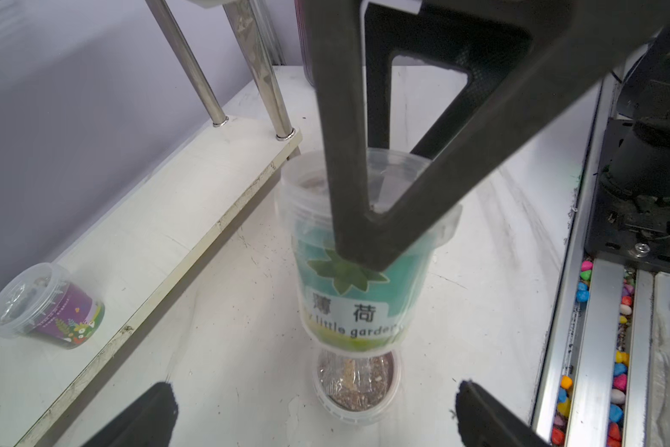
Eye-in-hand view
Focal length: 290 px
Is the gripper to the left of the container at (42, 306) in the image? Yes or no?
No
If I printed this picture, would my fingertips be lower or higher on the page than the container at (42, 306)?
Lower
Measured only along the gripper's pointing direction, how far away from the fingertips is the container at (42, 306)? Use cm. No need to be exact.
14 cm
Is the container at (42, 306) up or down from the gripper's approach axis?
Down
